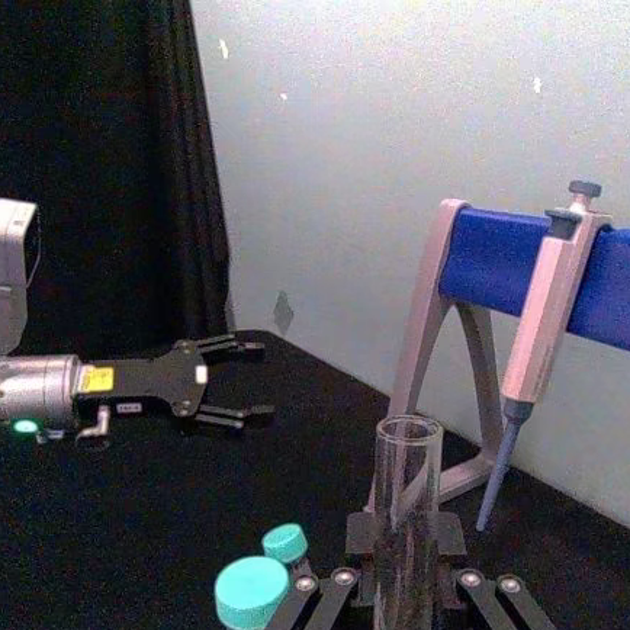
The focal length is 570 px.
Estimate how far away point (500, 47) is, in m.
0.497
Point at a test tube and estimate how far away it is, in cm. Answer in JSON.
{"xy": [407, 453], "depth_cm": 13.7}
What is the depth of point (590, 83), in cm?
44.0
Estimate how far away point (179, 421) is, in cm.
43.1
